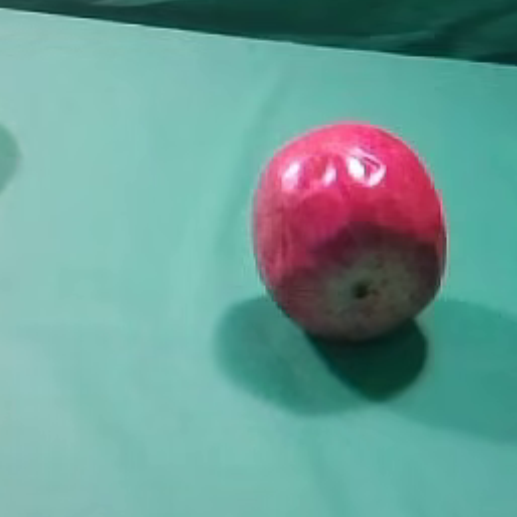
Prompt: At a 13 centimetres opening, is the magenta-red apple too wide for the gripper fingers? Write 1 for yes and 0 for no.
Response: 0

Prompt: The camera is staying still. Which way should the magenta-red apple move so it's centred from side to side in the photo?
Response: Left

